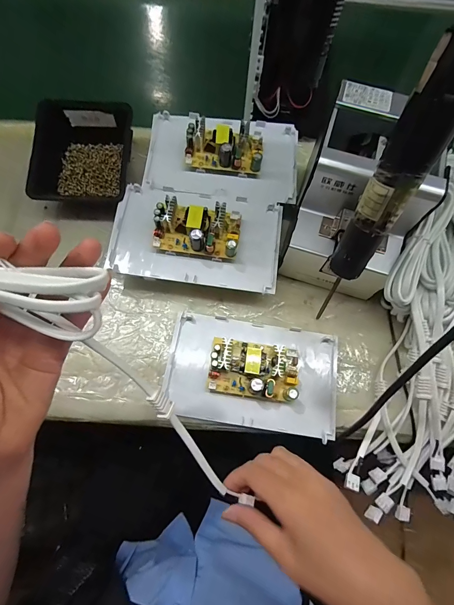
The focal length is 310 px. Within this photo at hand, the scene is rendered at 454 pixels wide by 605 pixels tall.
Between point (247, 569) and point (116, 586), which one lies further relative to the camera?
point (247, 569)

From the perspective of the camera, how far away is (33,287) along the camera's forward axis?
0.17 metres

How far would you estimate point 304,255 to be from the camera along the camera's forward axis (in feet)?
1.24

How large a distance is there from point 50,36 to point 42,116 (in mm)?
1376

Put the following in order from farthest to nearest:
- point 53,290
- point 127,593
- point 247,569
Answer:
point 247,569, point 127,593, point 53,290

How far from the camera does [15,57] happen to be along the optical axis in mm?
1223

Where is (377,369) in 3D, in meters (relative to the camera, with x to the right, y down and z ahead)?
(0.181, 0.081, 0.373)

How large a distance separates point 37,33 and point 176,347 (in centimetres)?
161.3

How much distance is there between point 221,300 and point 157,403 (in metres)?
0.19

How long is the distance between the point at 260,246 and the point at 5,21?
1479 mm

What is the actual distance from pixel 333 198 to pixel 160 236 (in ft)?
0.66

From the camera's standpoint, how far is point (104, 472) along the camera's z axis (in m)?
0.44

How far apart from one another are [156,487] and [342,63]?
817mm

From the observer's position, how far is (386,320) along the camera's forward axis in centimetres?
39.6

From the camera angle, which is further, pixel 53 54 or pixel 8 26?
pixel 53 54

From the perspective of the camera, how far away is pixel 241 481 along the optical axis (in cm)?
26.7

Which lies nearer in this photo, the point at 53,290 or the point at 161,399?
the point at 53,290

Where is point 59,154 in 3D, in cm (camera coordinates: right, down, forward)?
(-23.5, -20.7, 43.5)

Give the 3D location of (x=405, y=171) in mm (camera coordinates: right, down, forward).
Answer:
(135, -99, 235)

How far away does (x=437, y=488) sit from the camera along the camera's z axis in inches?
13.35

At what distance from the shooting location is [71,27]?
1373mm

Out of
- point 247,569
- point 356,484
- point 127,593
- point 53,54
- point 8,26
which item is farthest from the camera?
point 53,54

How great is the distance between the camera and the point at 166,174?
0.40 m
